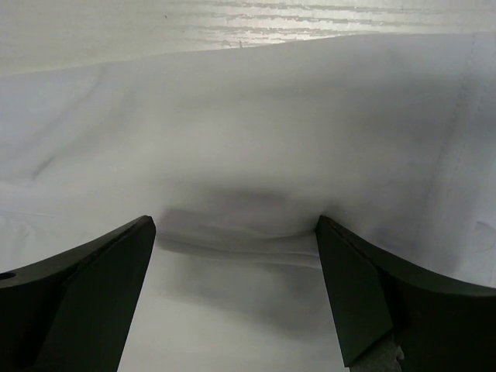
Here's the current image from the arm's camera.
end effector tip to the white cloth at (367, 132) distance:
0.074 metres
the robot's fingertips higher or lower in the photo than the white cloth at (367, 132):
lower
